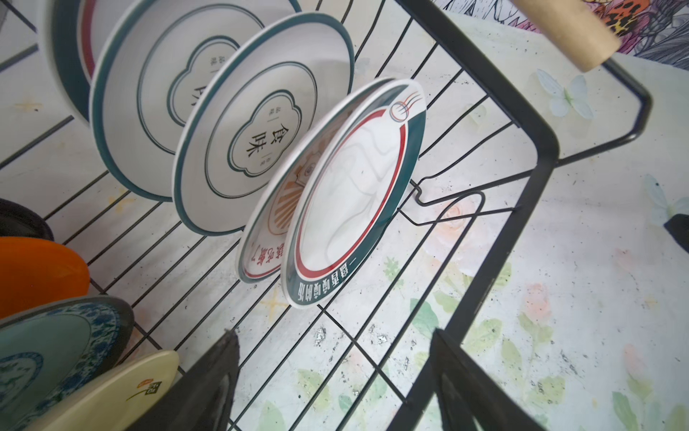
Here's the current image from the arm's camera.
In terms of depth, which comes first from the camera: the teal-patterned plate at (56, 343) or the cream plate at (123, 392)?
cream plate
Using depth, how far is the end plate at (354, 194) from the teal-patterned plate at (56, 343) in millimeters? Just the number.
237
Give me the range from the camera to the end plate at (354, 194). [millimeters] Just the number.
203
